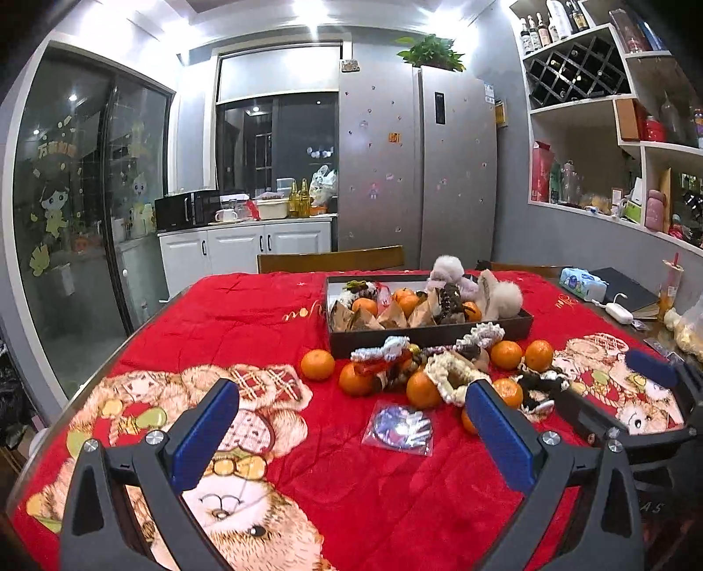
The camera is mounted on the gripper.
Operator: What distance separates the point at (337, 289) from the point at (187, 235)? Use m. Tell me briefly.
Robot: Best guess: 1.690 m.
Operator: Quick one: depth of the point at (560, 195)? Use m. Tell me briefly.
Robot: I'd estimate 0.912 m.
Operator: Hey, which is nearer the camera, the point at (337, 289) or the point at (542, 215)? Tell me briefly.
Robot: The point at (337, 289) is nearer.
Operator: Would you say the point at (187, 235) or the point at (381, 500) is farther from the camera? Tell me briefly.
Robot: It would be the point at (187, 235).
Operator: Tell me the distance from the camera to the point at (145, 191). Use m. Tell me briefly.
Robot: Maybe 1.492 m.
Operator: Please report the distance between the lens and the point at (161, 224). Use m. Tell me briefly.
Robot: The camera is 1.579 m from the point at (161, 224).
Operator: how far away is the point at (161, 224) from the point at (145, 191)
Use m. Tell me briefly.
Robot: Roughly 0.344 m in a straight line.
